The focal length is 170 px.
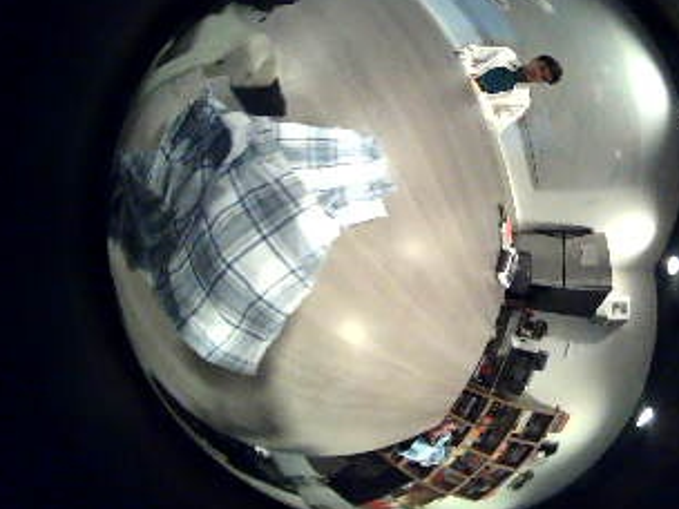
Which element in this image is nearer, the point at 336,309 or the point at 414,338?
the point at 336,309

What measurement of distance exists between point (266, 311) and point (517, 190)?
7.296ft

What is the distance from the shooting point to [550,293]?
0.825 metres

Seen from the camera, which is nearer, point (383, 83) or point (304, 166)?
point (304, 166)

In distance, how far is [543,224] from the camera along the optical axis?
0.938 m

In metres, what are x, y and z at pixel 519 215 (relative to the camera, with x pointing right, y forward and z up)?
(2.088, 1.173, 0.389)

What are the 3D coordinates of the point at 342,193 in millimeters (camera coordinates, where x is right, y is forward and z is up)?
(1, 191, 70)

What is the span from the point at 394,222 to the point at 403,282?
0.104 meters

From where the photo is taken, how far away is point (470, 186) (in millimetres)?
329

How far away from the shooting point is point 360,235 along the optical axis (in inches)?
9.04

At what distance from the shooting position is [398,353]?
0.288m

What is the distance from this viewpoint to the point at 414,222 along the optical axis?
264mm

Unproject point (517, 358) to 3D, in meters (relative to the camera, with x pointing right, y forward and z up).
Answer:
(1.652, 0.968, -1.274)

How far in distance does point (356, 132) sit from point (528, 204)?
2.191 metres

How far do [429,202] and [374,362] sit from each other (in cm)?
31.1

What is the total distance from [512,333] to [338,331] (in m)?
2.162

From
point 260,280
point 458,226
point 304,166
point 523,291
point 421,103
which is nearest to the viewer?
point 260,280

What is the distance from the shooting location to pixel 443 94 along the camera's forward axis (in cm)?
25.1

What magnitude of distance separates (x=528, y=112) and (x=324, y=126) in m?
1.779

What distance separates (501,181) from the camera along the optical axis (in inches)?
17.68

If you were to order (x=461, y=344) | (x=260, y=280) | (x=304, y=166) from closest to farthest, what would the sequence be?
(x=260, y=280), (x=304, y=166), (x=461, y=344)

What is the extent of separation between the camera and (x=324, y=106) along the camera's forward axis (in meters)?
0.179

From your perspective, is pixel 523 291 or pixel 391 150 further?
pixel 523 291
